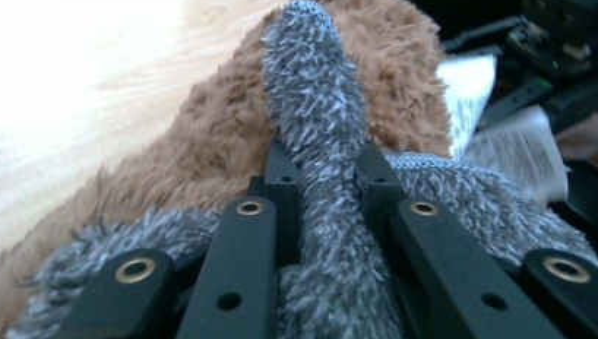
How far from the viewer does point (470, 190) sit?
0.099 m

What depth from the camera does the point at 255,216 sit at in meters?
0.075

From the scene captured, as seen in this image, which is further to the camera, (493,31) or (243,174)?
(493,31)

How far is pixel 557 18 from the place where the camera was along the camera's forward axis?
15.6 cm

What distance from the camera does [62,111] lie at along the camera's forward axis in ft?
0.691

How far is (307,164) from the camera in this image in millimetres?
95

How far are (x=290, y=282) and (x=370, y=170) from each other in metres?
0.037

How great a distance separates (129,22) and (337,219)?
0.309m

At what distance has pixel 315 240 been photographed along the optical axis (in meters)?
0.081

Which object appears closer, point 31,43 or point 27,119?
point 27,119

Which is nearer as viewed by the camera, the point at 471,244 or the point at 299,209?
the point at 471,244

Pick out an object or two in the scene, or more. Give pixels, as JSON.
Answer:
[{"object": "brown fur", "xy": [211, 130]}]

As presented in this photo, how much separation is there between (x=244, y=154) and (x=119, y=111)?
0.470 feet

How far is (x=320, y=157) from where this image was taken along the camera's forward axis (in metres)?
0.095

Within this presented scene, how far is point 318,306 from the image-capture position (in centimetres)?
6.9

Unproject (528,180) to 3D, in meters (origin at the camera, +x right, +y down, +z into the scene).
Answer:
(0.125, 0.006, 0.172)

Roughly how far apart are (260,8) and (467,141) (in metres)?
0.307

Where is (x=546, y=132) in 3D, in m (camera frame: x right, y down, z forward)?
(0.130, -0.020, 0.165)
